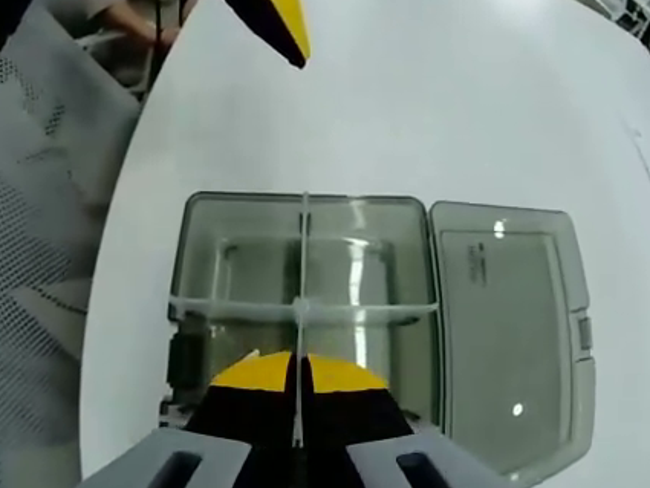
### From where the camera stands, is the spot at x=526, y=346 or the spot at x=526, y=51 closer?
the spot at x=526, y=346

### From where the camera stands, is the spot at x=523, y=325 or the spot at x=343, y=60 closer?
the spot at x=523, y=325

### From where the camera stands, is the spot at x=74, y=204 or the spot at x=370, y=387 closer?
the spot at x=370, y=387

